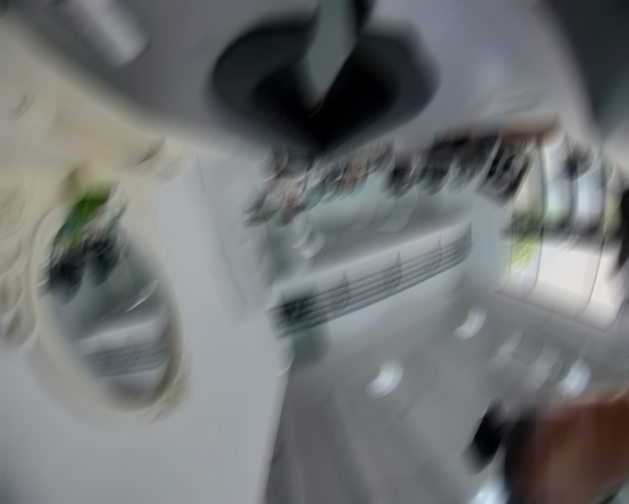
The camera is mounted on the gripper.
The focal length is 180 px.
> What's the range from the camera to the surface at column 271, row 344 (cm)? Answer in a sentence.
From the lens, the surface at column 271, row 344 is about 236 cm away.
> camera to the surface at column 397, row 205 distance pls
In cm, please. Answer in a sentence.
From the viewpoint of this photo, the surface at column 397, row 205 is 622 cm away.
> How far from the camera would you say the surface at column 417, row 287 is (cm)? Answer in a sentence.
From where the picture was taken, the surface at column 417, row 287 is about 485 cm away.
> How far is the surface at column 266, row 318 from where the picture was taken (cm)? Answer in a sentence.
The surface at column 266, row 318 lies at roughly 269 cm from the camera.
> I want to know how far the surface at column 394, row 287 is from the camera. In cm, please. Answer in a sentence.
The z-distance from the camera to the surface at column 394, row 287 is 466 cm.
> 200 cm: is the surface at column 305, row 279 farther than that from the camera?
Yes
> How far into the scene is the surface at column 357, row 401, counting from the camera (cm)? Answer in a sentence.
From the lens, the surface at column 357, row 401 is about 391 cm away.
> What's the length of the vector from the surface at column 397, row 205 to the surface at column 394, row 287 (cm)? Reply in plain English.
Straight-line distance, the surface at column 397, row 205 to the surface at column 394, row 287: 318 cm.
